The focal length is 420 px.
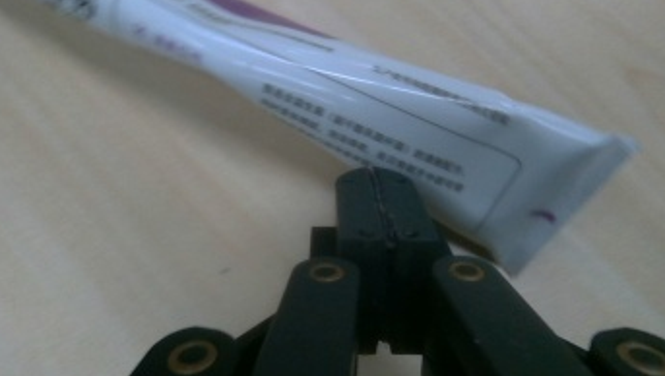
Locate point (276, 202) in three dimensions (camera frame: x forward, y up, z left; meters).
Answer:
(0.129, -0.004, 0.017)

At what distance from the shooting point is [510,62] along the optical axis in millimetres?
137

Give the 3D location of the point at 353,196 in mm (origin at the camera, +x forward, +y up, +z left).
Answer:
(89, -2, -5)

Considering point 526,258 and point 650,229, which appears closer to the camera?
point 526,258

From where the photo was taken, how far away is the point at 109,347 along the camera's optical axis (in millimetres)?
121

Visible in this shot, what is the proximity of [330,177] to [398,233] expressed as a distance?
55 mm

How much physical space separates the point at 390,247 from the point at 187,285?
0.073 meters

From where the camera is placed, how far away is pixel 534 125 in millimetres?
86

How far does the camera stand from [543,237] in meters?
0.103

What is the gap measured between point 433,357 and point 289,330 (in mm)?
29

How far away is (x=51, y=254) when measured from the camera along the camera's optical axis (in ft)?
0.412

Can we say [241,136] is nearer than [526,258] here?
No

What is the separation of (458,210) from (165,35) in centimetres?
8.9

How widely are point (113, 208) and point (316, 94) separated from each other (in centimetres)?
7.8

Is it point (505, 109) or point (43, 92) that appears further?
point (43, 92)

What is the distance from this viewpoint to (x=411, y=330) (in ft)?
0.254

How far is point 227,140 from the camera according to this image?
0.132 meters

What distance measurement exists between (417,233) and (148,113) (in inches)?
3.87

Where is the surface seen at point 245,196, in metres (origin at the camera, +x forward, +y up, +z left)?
(0.129, -0.003, 0.027)

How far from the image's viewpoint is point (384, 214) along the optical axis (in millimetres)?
84

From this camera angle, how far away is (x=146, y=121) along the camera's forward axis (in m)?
0.133
